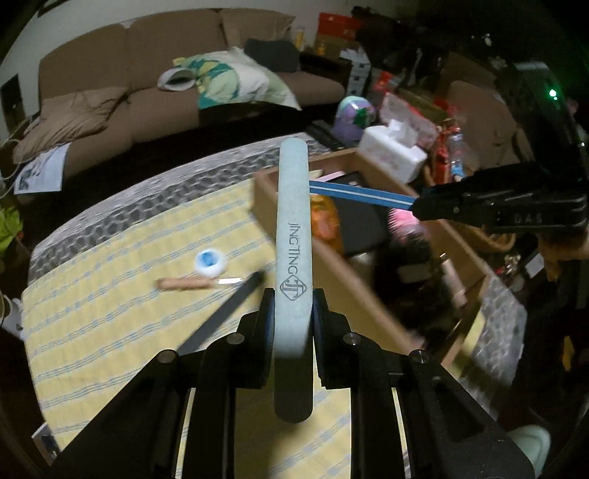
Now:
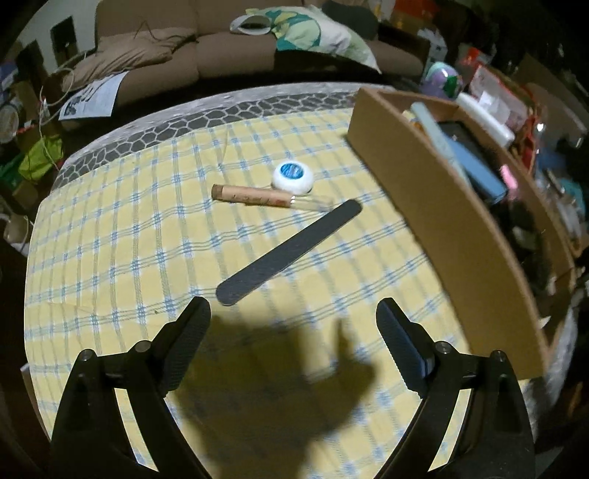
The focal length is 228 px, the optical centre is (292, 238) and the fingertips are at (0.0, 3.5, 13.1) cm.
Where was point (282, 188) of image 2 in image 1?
[203, 274]
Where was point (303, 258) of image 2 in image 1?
[225, 325]
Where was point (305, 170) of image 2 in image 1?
[219, 255]
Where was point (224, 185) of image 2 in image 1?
[163, 279]
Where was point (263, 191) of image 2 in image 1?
[190, 280]
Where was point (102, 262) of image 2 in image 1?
[92, 343]
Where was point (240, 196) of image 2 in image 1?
[176, 285]
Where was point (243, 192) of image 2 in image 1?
[177, 283]
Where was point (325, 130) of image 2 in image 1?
[236, 207]
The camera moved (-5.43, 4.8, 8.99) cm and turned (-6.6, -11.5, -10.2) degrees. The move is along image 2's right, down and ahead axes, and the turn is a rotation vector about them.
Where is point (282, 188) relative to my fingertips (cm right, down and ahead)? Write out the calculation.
Same point in image 1: (203, 274)
Lens distortion: small
Corrected for the turn = (203, 274) rotated by (6.6, 11.5, 10.2) degrees = (251, 235)
Parallax in y = 235 - 188 = 47 px
Pixels from centre = 235 - 238 = -3 px
Depth = (focal length * move down - pixels from centre * move ahead) / parallax = (228 * 4.8 - (-3) * 8.99) / 47 = (1094.4 - (-26.97)) / 47 = 1121.37 / 47 = 23.9 cm
Right of the camera = (x - centre x) * depth / focal length = (282 - 292) * 23.9 / 228 = -1.0 cm
Down from the camera = (y - centre y) * depth / focal length = (188 - 238) * 23.9 / 228 = -5.2 cm
From the fingertips = (right, down, depth) - fingertips = (-1.0, -5.2, 23.9) - (0.0, 3.5, 13.1) = (-1.0, -8.7, 10.8) cm
If I closed now, would that point be between the fingertips? no
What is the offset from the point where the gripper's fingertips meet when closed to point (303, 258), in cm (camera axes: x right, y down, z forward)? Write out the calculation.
Same point in image 1: (225, 325)
Lens distortion: too large to triangulate
Depth by eye ~ 20.0 cm
Right of the camera = (x - centre x) * depth / focal length = (303 - 292) * 20.0 / 228 = 1.0 cm
Down from the camera = (y - centre y) * depth / focal length = (258 - 238) * 20.0 / 228 = 1.8 cm
From the fingertips = (right, down, depth) - fingertips = (1.0, 1.8, 20.0) - (0.0, 3.5, 13.1) = (1.0, -1.7, 6.9) cm
If I closed now, would that point be between the fingertips? no
